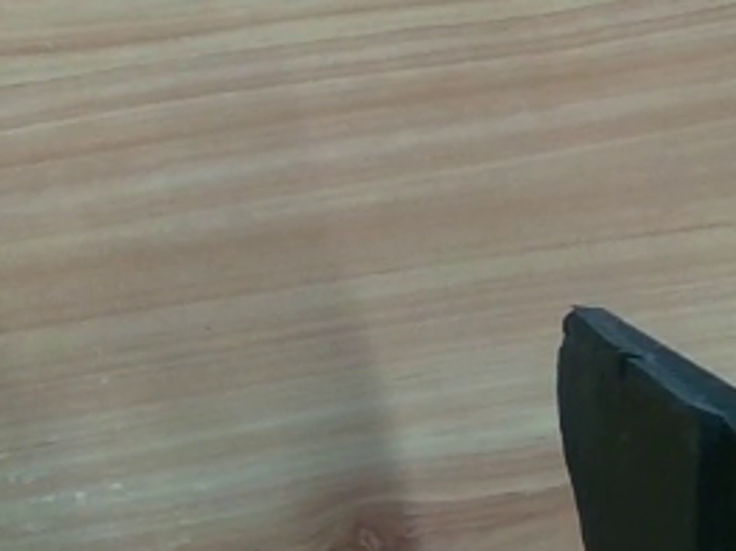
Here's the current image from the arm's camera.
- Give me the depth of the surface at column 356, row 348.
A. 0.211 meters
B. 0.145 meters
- A
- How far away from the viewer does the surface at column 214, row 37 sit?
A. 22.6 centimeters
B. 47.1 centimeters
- A
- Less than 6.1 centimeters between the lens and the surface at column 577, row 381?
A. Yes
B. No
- B
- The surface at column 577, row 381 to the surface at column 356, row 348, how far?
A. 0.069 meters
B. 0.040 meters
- A
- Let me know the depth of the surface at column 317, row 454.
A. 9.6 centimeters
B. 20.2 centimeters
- B
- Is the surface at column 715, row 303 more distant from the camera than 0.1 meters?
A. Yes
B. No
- A
